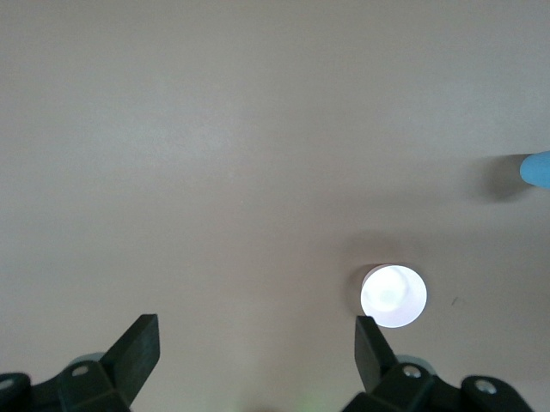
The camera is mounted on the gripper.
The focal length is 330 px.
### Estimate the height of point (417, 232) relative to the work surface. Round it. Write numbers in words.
zero centimetres

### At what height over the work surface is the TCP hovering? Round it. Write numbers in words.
forty-six centimetres

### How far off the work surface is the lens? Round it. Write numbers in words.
sixty-two centimetres

